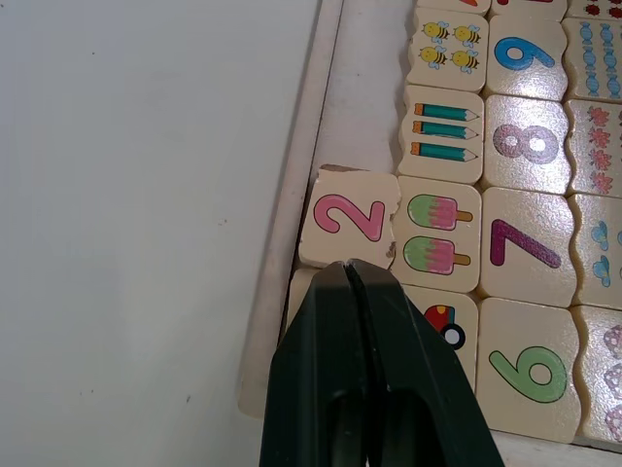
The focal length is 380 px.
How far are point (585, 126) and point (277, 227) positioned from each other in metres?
0.108

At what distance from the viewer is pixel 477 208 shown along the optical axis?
11.9 cm

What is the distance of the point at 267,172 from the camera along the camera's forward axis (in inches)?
5.05

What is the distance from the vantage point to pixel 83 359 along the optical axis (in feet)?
0.363

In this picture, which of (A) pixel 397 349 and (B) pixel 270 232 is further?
(B) pixel 270 232

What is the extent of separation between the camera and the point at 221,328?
0.370ft

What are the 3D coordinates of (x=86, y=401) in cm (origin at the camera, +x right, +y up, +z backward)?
(-6.4, -4.8, -10.7)

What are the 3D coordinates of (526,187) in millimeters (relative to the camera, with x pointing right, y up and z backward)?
(68, 14, -121)

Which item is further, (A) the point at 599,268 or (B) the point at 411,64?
(B) the point at 411,64

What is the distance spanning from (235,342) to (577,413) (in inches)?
3.73

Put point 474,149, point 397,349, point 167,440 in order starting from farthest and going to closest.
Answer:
point 474,149 → point 167,440 → point 397,349

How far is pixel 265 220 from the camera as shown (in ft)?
0.404

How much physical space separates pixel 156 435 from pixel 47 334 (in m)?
0.045

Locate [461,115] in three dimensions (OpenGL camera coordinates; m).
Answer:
(0.051, 0.040, -0.129)

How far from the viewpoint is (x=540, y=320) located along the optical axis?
108mm

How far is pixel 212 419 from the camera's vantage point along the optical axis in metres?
0.105

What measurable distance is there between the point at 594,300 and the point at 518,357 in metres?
0.029

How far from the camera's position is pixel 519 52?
0.137m

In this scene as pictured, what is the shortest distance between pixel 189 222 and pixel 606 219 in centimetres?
13.1

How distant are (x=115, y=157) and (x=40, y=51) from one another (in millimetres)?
59

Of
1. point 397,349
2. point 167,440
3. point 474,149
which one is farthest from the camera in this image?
point 474,149

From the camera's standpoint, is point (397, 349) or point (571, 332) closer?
point (397, 349)

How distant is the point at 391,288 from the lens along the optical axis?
0.081m
